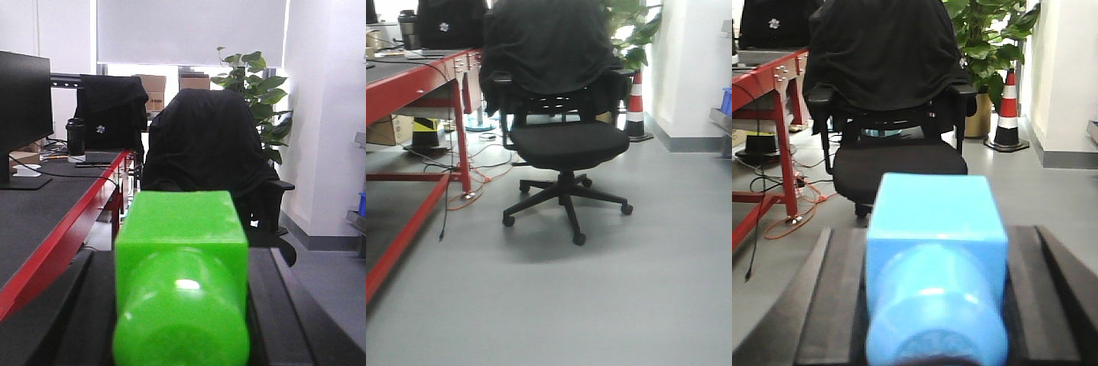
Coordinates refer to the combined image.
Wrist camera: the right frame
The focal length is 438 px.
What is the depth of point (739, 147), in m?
3.020
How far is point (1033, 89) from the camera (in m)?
2.892
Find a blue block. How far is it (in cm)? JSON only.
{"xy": [936, 251], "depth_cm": 8.4}
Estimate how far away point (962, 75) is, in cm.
182.7
